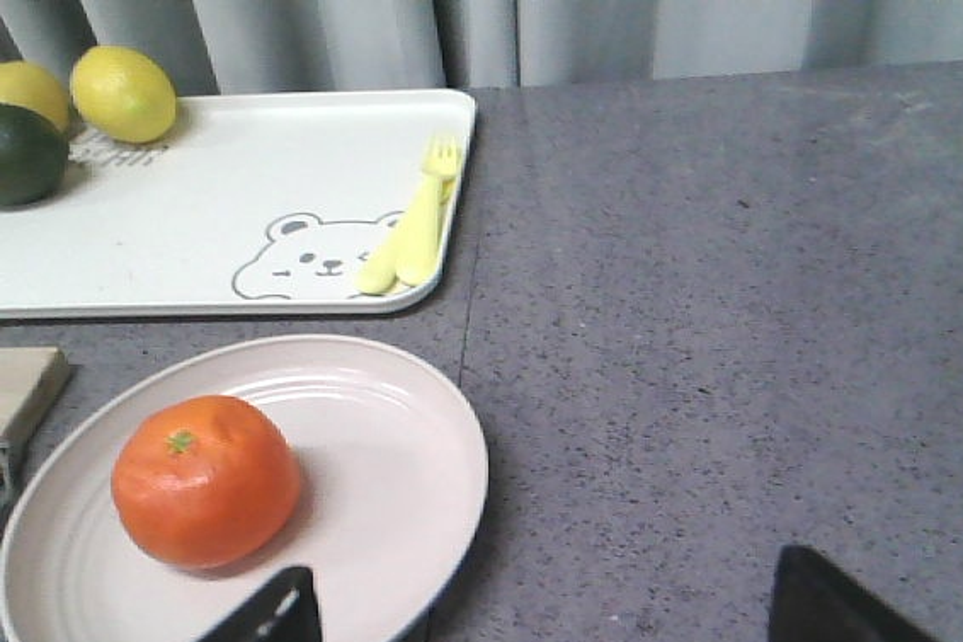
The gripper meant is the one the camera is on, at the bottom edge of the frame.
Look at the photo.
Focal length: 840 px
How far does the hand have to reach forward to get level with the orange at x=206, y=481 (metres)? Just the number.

0.19

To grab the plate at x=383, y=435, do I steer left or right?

left

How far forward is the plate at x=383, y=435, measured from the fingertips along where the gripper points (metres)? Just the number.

0.27

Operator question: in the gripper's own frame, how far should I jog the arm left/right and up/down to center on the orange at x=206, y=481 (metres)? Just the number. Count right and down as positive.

(-0.13, 0.08)

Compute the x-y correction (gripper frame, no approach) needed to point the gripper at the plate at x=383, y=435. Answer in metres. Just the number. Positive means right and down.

(-0.08, 0.09)

